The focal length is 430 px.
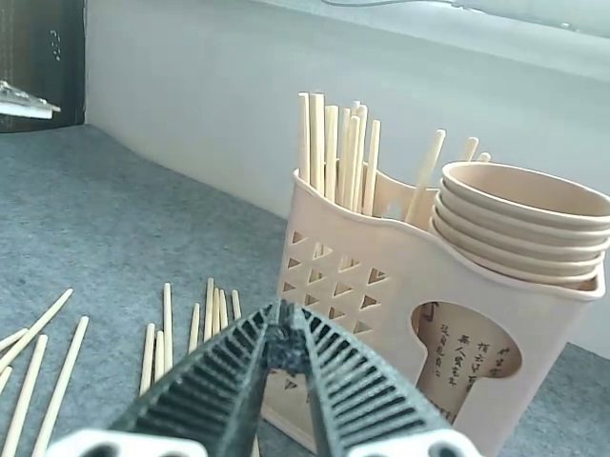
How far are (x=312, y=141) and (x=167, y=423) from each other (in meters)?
0.163

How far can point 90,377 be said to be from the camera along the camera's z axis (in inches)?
10.64

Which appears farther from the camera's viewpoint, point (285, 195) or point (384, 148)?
point (285, 195)

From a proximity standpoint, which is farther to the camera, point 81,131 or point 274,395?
point 81,131

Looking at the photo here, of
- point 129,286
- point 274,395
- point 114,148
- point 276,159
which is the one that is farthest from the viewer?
point 114,148

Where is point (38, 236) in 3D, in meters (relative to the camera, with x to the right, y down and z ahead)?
(-0.255, 0.007, 0.398)

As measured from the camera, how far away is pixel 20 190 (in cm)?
46.9

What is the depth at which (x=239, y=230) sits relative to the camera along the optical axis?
0.496m

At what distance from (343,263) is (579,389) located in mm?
289

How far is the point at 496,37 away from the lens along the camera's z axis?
383 mm

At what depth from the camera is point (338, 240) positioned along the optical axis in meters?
0.207

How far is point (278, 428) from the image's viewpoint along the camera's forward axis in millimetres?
266

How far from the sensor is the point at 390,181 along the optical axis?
256 mm

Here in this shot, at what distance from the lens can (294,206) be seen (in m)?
0.218

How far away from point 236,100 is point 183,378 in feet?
1.652

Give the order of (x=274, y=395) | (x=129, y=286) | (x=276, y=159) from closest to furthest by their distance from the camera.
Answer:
1. (x=274, y=395)
2. (x=129, y=286)
3. (x=276, y=159)

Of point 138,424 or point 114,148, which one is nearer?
point 138,424

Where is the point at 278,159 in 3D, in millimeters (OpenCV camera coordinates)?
(-45, -88, 542)

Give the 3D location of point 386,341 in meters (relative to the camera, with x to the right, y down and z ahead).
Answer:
(0.035, 0.055, 0.211)

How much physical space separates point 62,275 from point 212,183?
0.278 meters

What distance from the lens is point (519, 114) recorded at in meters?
0.404

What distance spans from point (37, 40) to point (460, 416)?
0.699 meters

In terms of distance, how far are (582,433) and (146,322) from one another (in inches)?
13.33
